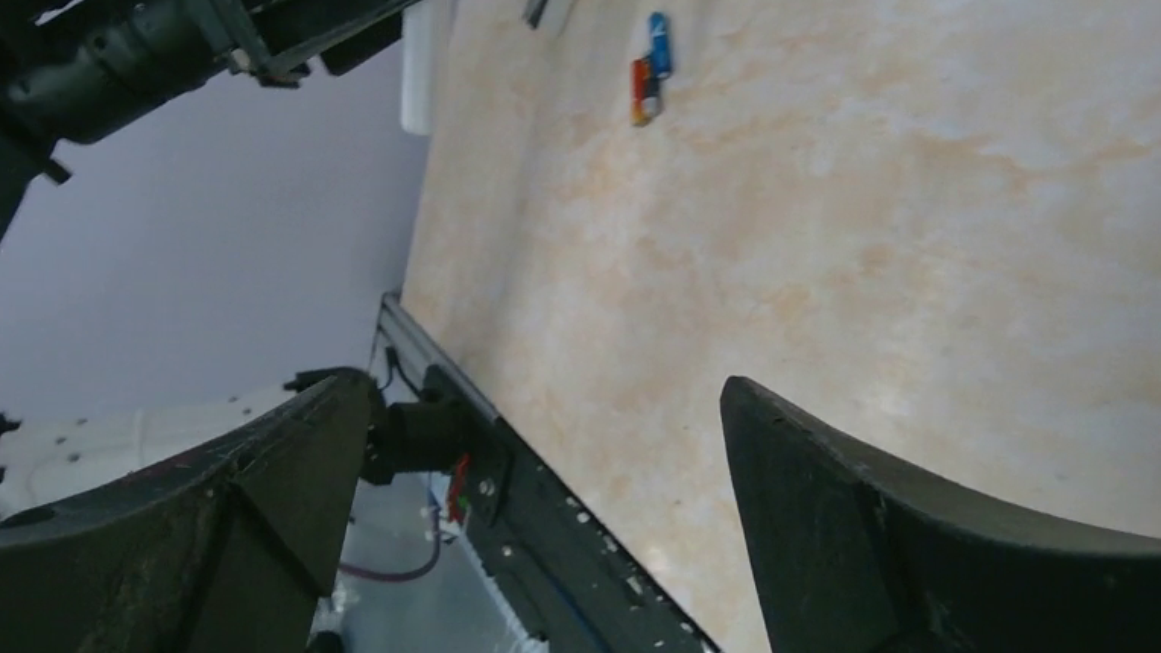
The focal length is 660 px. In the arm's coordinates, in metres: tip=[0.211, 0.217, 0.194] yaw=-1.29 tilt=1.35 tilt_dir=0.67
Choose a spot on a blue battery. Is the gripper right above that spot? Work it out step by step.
Blue battery: at (661, 47)
Spot straight below the gripper: (962, 421)
Error right in the image ~ -0.137 m
Error up in the image ~ 0.237 m
Image right, in the arm's axes = (cos(yaw), sin(yaw)) = (cos(-1.29), sin(-1.29)) = (0.277, -0.961)
Image up, in the arm's axes = (-sin(yaw), cos(yaw)) = (0.961, 0.277)
Move = error right * image right + error up * image up = -0.137 * (0.277, -0.961) + 0.237 * (0.961, 0.277) = (0.190, 0.197) m
New position = tip + move = (0.211, 0.217) + (0.190, 0.197) = (0.401, 0.414) m
Length of the move = sqrt(0.190**2 + 0.197**2) = 0.274 m
Lined up (within 0.02 m)? 0.274 >= 0.02, so no
